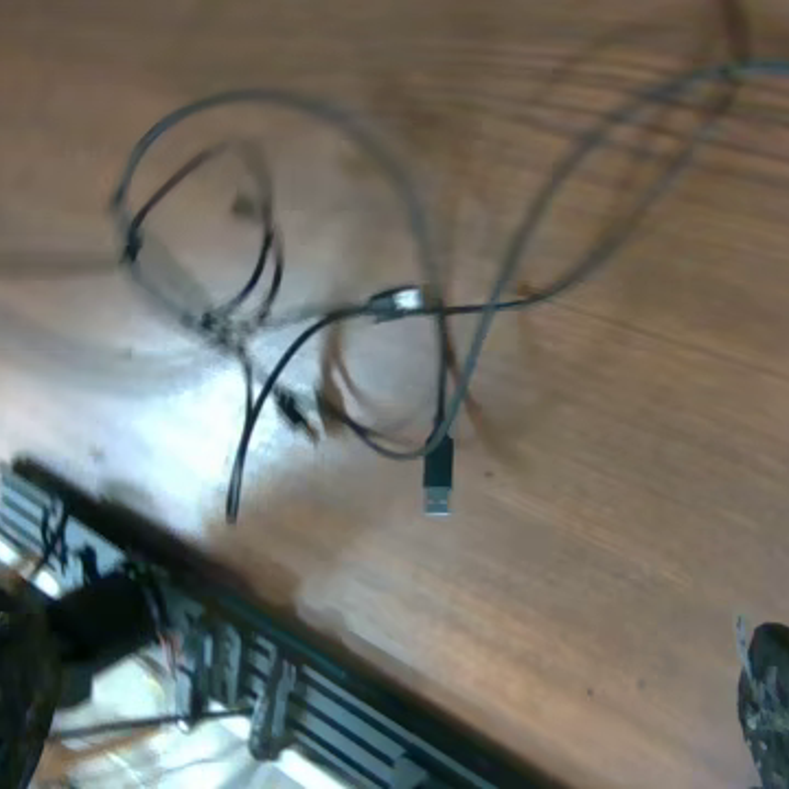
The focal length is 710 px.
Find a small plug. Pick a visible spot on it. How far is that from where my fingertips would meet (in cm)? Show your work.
Where the fingertips would meet: at (404, 654), depth ≈ 9.5 cm
Small plug: at (439, 463), depth ≈ 37.8 cm
Ahead = object depth - fingertip depth = 37.8 - 9.5 = 28.3 cm
Right of the fingertips ≈ 1.8 cm
Down from the fingertips ≈ 0.2 cm
Straight-line distance = sqrt(ahead^2 + right^2 + down^2) = sqrt(28.3^2 + 1.8^2 + 0.2^2) = 28.4 cm
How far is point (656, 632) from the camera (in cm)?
33.3
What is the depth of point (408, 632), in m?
0.416
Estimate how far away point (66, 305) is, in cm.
53.1
